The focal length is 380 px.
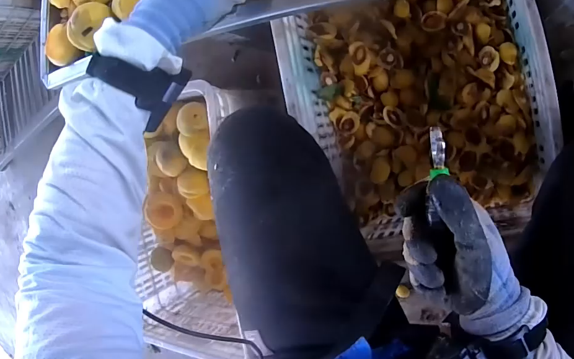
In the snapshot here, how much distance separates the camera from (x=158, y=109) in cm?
32.9

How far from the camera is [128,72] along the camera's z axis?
263mm

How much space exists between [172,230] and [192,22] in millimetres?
606

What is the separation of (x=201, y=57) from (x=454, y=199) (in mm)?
772

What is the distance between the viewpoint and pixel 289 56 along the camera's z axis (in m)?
0.51

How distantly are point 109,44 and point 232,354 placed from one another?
61.0 centimetres

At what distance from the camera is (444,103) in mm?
526

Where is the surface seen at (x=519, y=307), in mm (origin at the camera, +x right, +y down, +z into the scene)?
(175, 102, 241)

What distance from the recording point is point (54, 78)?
0.47 meters

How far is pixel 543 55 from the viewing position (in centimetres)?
36.4

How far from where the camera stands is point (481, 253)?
0.799ft

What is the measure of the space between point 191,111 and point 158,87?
357 mm

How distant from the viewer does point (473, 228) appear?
0.805 feet

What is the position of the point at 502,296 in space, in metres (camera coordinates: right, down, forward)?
(0.161, 0.092, 0.247)

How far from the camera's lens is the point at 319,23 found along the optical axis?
561 millimetres

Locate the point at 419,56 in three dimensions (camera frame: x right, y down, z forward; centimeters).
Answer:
(20.3, -18.9, 54.0)
